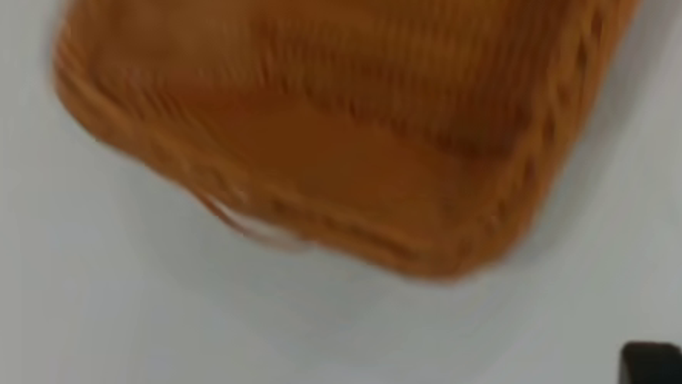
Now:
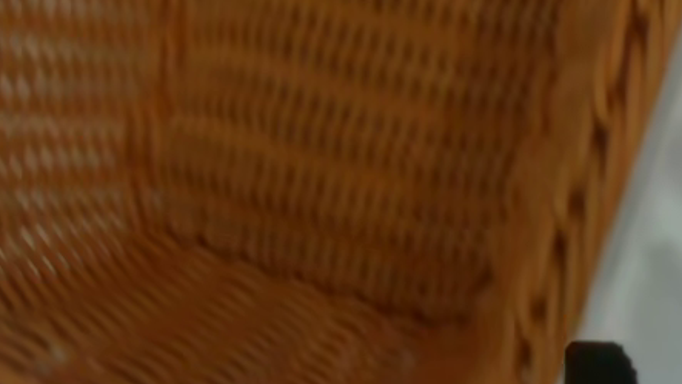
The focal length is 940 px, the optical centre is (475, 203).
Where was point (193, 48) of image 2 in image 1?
out of view
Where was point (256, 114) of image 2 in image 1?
[362, 0]
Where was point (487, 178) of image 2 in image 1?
[535, 57]
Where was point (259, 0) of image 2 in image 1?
out of view
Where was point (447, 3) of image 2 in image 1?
out of view
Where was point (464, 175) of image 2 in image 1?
[518, 53]
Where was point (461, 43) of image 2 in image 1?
out of view
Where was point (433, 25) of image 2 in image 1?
out of view
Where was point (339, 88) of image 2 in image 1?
out of view
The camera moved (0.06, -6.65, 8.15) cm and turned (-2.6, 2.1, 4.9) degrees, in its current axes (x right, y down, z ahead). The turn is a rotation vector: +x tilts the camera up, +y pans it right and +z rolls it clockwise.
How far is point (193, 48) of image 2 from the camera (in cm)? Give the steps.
In image 1: out of view, so can't triangulate
Estimated depth ≈ 29.6 cm
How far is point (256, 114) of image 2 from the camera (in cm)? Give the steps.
In image 1: (362, 0)
Lens distortion: small
Without the rotation = (362, 0) rotated by (2.6, -2.1, -4.9) degrees = (306, -34)
Disparity in y = -34 - 114 = -148 px
Pixels from centre = -34 - 203 = -237 px
Depth = (focal length * move down - pixels from centre * move ahead) / disparity = (940 * (-6.65) - (-237) * 8.15) / (-148) = (-6251 - (-1931.55)) / (-148) = -4319.45 / (-148) = 29.2 cm
